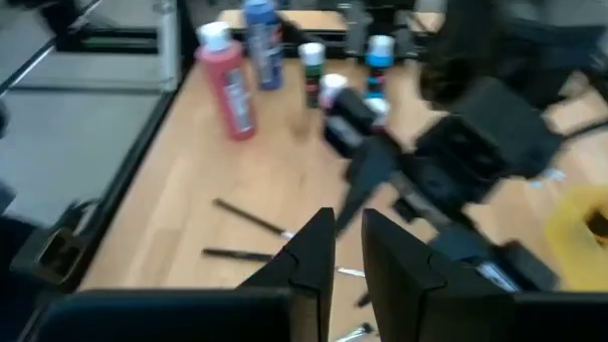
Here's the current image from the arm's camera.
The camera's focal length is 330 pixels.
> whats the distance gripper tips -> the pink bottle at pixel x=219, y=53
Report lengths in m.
0.342 metres
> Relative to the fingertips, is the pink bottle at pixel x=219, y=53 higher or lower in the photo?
higher
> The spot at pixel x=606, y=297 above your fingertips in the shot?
no
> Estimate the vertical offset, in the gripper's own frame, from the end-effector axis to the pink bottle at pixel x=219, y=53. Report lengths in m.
0.045 metres up
